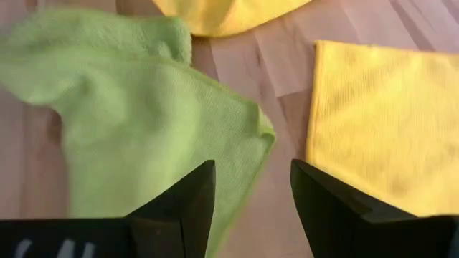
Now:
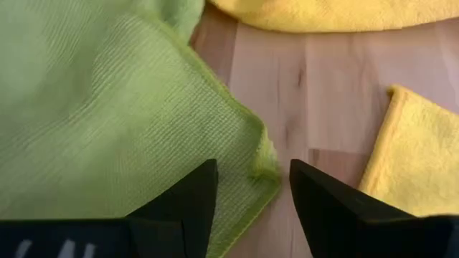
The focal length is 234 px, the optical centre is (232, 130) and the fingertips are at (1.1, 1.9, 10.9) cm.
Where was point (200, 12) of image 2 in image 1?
[190, 44]
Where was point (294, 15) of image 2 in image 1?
[241, 21]
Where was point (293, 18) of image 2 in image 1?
[241, 23]
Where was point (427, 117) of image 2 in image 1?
[339, 53]
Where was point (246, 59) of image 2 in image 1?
[222, 60]
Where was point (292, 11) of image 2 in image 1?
[239, 19]
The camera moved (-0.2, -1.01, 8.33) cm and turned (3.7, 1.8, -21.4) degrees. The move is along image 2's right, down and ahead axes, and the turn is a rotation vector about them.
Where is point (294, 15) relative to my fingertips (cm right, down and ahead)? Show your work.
Match in image 1: (241, 21)
Lens distortion: small
Corrected for the turn = (241, 21) rotated by (-3.7, -1.8, 21.4) degrees = (269, 48)
Shift in y = 48 − 15 = 33 px
Pixels from centre = 48 − 130 = -82 px
Depth = (focal length × move down − pixels from centre × move ahead) / shift = (234 × (-1.01) − (-82) × 8.33) / 33 = (-236.34 − (-683.06)) / 33 = 446.72 / 33 = 13.5 cm
Right of the camera = (x − centre x) × depth / focal length = (294 − 232) × 13.5 / 234 = 3.6 cm
Down from the camera = (y − centre y) × depth / focal length = (15 − 130) × 13.5 / 234 = -6.6 cm
From the fingertips = (right, down, depth) − fingertips = (3.6, -6.6, 13.5) − (1.1, 1.9, 10.9) = (2.5, -8.5, 2.6) cm
Between the fingers? no
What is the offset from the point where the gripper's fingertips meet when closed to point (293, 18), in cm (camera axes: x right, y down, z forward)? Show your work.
Match in image 1: (241, 23)
Lens distortion: small
Corrected for the turn = (241, 23) rotated by (-3.7, -1.8, 21.4) degrees = (268, 50)
Shift in y = 50 − 18 = 32 px
Pixels from centre = 50 − 130 = -80 px
Depth = (focal length × move down − pixels from centre × move ahead) / shift = (234 × (-1.01) − (-80) × 8.33) / 32 = (-236.34 − (-666.4)) / 32 = 430.06 / 32 = 13.4 cm
Right of the camera = (x − centre x) × depth / focal length = (293 − 232) × 13.4 / 234 = 3.5 cm
Down from the camera = (y − centre y) × depth / focal length = (18 − 130) × 13.4 / 234 = -6.4 cm
From the fingertips = (right, down, depth) − fingertips = (3.5, -6.4, 13.4) − (1.1, 1.9, 10.9) = (2.4, -8.3, 2.5) cm
Between the fingers? no
